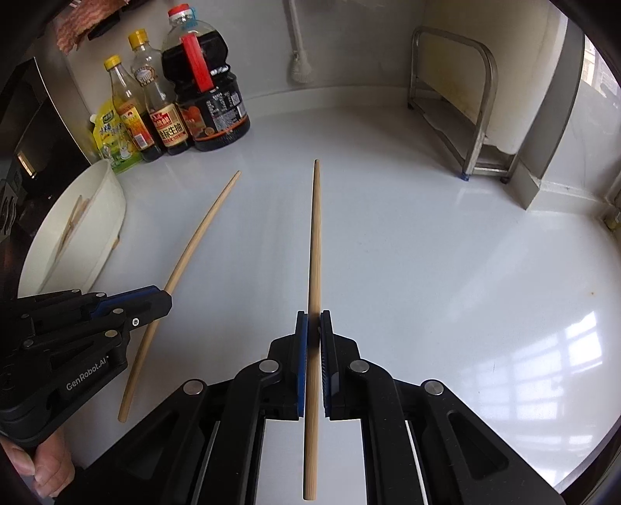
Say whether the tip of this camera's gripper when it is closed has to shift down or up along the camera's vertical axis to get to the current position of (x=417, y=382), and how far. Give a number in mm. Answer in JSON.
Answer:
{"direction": "down", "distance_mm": 46}

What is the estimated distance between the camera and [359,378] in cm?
7.3

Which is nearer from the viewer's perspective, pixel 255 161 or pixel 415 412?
pixel 415 412

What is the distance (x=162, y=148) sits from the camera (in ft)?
1.165

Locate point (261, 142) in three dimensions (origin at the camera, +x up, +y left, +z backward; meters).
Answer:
(0.181, 0.074, -0.315)

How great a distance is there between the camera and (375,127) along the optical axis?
30.5 cm

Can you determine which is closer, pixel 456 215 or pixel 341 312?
pixel 341 312

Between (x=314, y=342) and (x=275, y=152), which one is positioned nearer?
(x=314, y=342)

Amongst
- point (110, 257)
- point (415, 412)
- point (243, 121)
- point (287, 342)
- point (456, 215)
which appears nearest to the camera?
point (415, 412)

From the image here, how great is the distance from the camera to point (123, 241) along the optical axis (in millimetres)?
255

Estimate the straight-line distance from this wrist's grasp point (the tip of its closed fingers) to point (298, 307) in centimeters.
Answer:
5.3

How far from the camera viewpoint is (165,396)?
15.1 centimetres

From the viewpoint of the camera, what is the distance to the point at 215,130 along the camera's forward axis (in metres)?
0.297

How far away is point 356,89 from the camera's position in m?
0.325

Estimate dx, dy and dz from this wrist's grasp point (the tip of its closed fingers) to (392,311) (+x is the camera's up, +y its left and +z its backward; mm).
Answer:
(1, -60, -41)

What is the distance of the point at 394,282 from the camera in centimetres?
18.2

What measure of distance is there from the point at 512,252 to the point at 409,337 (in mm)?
149

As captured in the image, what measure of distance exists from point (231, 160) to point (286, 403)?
321mm

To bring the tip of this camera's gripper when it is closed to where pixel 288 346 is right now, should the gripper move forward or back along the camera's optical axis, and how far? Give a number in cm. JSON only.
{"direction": "back", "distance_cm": 3.6}

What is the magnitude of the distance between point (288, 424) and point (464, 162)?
310 mm

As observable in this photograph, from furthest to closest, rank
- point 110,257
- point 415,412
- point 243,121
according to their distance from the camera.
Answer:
1. point 243,121
2. point 110,257
3. point 415,412

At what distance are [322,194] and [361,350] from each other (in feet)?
0.517

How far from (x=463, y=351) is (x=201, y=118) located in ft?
1.352

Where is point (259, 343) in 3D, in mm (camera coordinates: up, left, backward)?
(-59, 40, -170)

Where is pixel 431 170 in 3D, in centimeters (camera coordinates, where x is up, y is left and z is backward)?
(11.3, -14.3, -24.5)

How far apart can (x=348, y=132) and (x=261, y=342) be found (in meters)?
0.296

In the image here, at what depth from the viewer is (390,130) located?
11.73 inches
